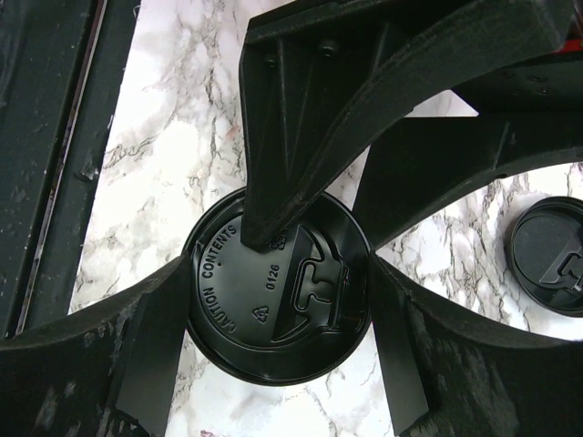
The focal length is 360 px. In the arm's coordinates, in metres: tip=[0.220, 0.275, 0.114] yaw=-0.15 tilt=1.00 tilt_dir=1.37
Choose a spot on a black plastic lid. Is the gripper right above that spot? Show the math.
Black plastic lid: pixel (545, 240)
Where the gripper would land: (279, 267)
Error right in the picture ~ 0.218 m
Error up in the picture ~ 0.020 m
Picture right, in the arm's axes = (cos(yaw), sin(yaw)) = (cos(-0.15), sin(-0.15)) = (0.989, -0.149)
Picture up, in the arm's axes = (-sin(yaw), cos(yaw)) = (0.149, 0.989)
Move = error right * picture right + error up * picture up = 0.218 * (0.989, -0.149) + 0.020 * (0.149, 0.989) = (0.219, -0.013) m
Goal = tip + move = (0.220, 0.275) + (0.219, -0.013) = (0.439, 0.262) m
Length of the move = sqrt(0.219**2 + (-0.013)**2) = 0.219 m
Lined up (within 0.02 m)? 0.219 >= 0.02, so no
